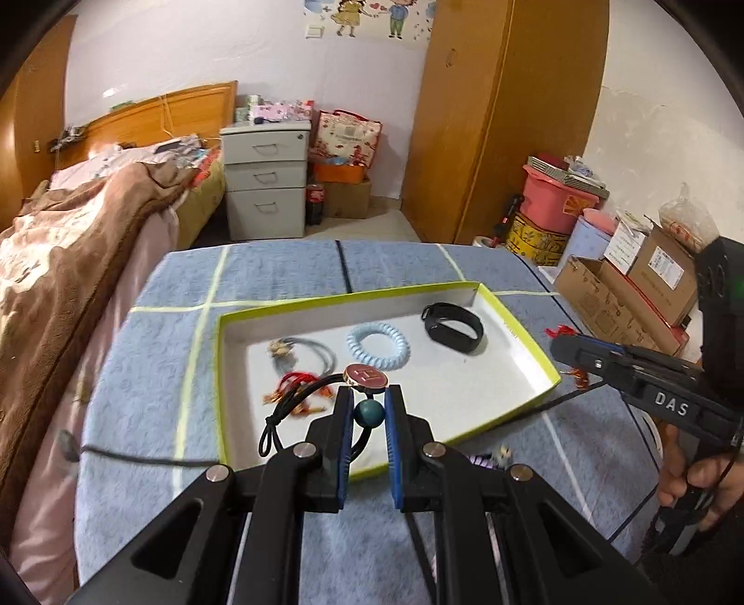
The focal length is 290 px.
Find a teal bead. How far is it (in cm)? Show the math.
Position in the image: (368, 413)
Edge pixels: (358, 425), (380, 403)
Apparent span = √((380 − 358)² + (425 − 403)²) = 31 px
Real span ≈ 1.3 cm
Depth = focal length × real span / apparent span = 290 × 1.3 / 31 = 12.2 cm
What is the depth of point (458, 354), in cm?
26.8
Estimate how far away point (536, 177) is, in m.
0.83
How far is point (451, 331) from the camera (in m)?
0.26
